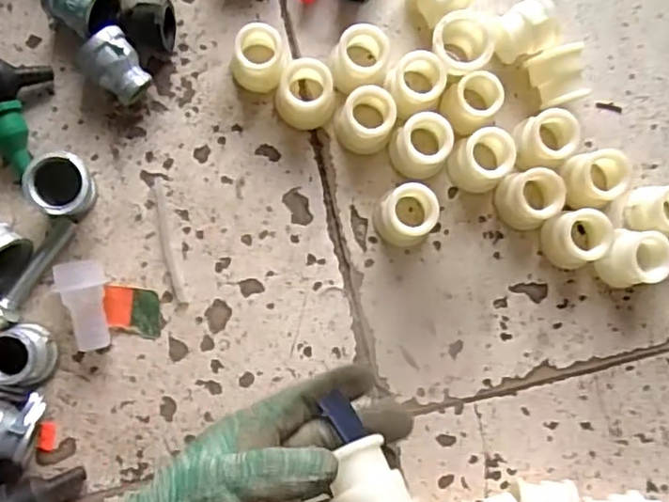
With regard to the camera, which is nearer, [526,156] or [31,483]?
[31,483]

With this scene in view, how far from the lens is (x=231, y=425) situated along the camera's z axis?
31.9 cm

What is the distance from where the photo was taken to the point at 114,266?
45.1 centimetres

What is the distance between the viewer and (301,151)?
0.47m

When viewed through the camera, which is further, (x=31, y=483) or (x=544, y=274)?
(x=544, y=274)

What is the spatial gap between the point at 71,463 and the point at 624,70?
1.635ft

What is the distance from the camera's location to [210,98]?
0.47 meters

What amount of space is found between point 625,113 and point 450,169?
14.7cm

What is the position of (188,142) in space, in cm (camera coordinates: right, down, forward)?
(-10.6, -7.9, 46.6)

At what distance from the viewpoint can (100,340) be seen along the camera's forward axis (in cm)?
43.4

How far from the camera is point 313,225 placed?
467mm

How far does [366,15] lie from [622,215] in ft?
0.81

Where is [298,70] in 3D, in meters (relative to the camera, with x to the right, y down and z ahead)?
(-0.025, -0.124, 0.444)

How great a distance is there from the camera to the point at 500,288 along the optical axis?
1.563 ft

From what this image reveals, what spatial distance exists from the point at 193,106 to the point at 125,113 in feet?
0.16

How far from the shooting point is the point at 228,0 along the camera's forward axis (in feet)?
1.59

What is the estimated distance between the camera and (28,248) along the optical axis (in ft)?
1.43

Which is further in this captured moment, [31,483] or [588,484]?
[588,484]

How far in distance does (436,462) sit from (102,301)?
0.26m

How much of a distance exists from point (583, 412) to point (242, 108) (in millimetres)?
334

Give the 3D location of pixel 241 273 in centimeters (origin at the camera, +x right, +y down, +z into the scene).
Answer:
(-6.6, 1.6, 46.0)
